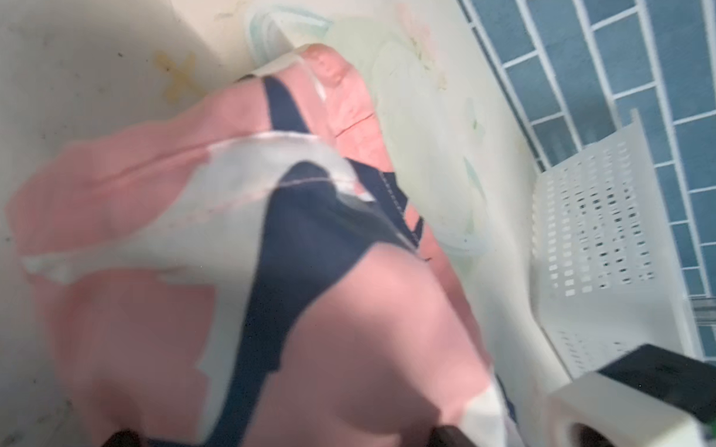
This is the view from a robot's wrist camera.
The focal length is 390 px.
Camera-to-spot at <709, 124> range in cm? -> 50.7 cm.
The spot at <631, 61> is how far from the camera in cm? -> 45.8 cm.
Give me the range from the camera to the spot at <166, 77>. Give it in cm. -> 12.5 cm.
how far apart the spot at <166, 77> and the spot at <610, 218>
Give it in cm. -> 41.5 cm.
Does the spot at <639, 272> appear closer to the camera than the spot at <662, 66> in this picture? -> Yes.
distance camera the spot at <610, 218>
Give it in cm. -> 41.4 cm.
